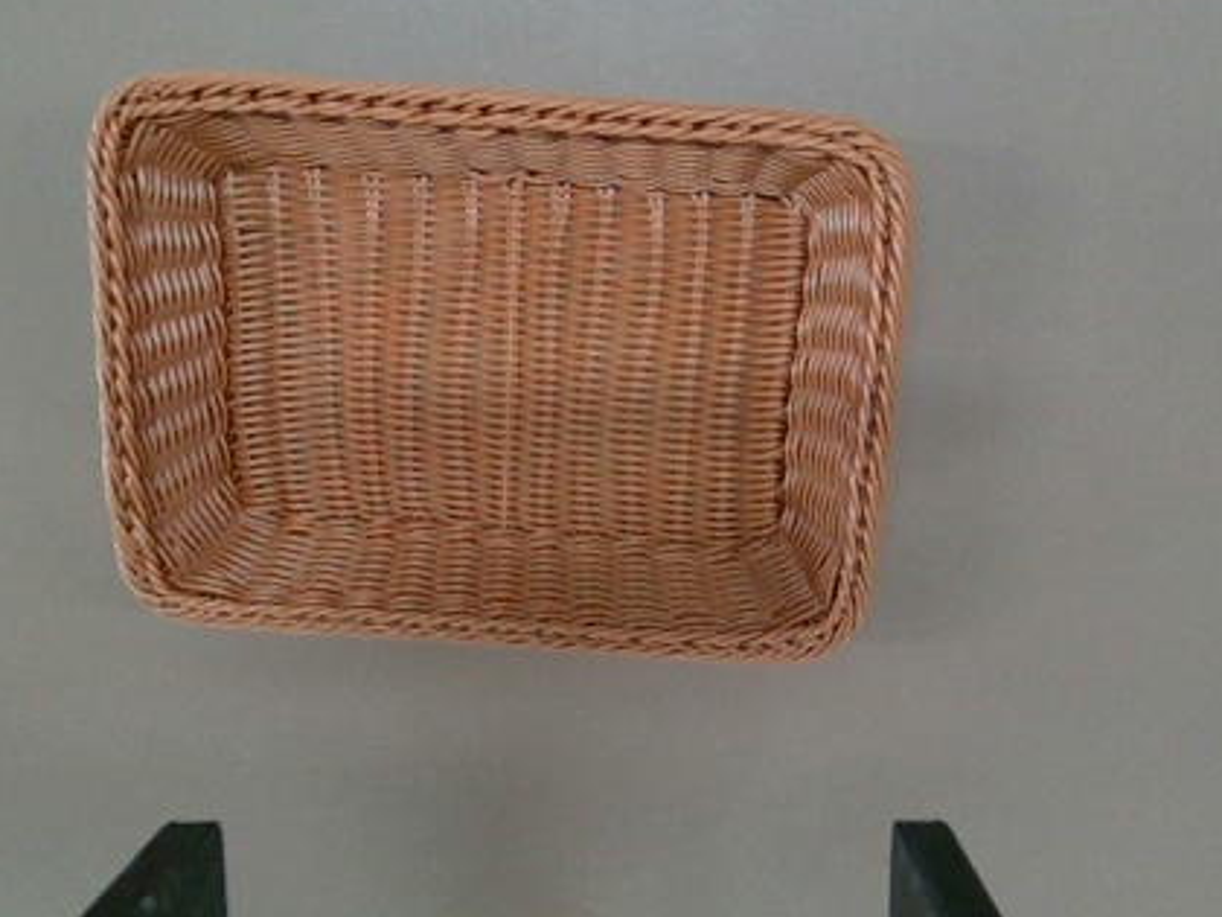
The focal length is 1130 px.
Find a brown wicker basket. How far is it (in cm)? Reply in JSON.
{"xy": [469, 365], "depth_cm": 55.1}
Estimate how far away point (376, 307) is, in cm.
54.4
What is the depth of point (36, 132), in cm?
52.8
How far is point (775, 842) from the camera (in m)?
0.62
